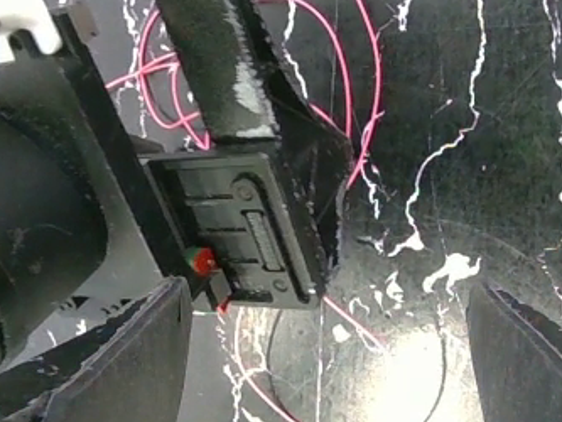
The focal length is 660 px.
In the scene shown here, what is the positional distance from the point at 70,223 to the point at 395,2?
0.476 feet

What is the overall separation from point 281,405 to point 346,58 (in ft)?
0.48

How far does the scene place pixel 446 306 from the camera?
0.24 metres

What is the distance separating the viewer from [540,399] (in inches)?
3.73

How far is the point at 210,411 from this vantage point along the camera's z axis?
301mm

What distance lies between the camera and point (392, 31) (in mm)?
244

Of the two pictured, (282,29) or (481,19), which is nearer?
(481,19)

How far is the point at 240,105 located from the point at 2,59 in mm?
56

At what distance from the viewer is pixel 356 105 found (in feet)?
0.83

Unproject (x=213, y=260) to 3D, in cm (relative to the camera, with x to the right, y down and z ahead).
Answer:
(-2.0, 1.5, 20.0)

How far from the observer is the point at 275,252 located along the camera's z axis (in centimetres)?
18.9

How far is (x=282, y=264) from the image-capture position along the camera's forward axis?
191mm

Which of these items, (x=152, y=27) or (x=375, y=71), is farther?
(x=152, y=27)

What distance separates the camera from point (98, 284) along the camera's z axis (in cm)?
19.5

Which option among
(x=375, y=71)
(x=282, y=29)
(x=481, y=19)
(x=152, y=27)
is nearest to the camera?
(x=481, y=19)

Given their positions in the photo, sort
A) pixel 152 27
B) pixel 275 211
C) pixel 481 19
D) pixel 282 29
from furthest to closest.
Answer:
pixel 152 27, pixel 282 29, pixel 481 19, pixel 275 211

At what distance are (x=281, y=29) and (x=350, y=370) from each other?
14.0cm

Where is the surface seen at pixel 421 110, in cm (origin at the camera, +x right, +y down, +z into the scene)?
(5.1, -3.7, 23.9)

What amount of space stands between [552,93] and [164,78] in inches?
6.74

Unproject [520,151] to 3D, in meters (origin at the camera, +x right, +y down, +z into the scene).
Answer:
(0.082, -0.021, 0.220)

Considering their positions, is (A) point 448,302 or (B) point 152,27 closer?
(A) point 448,302

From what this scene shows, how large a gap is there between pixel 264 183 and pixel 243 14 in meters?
0.04

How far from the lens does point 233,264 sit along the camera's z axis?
0.20m
